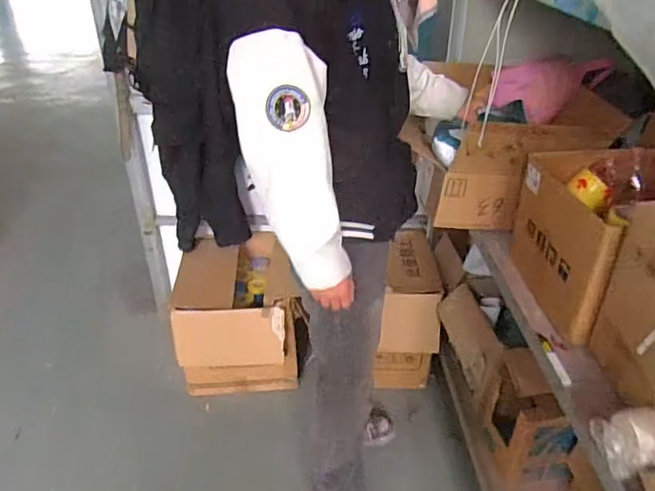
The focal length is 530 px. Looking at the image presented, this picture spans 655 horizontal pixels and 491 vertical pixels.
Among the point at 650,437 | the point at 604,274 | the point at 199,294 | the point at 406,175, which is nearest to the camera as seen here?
the point at 650,437

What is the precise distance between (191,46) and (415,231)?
937 millimetres

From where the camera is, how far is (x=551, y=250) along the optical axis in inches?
43.12

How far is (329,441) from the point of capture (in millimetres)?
1234

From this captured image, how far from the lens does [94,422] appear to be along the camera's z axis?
1865 mm

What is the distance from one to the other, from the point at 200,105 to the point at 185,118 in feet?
0.22

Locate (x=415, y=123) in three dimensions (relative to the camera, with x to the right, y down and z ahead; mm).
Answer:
(238, -333, 1452)

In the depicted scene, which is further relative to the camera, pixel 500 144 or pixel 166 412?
pixel 166 412

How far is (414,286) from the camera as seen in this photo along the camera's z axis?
1.69 m

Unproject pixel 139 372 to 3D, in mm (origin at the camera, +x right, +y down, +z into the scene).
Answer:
(-687, 466, 1956)

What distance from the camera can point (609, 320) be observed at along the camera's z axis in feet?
3.10

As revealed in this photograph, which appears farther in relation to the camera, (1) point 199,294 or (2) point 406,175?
(1) point 199,294

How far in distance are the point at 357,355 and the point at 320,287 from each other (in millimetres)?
252

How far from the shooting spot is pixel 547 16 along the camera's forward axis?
1391mm

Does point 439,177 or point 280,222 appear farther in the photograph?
point 439,177

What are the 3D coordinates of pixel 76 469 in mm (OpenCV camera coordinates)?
(-840, 749, 1791)

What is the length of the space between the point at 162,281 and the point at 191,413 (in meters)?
0.47

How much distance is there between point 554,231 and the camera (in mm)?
1085

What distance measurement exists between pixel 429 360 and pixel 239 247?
0.71 metres

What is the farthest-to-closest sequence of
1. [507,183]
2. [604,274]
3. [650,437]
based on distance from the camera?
[507,183], [604,274], [650,437]

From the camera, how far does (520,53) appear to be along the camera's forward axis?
144.0 cm

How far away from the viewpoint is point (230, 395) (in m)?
1.77

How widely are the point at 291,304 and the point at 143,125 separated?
0.71m
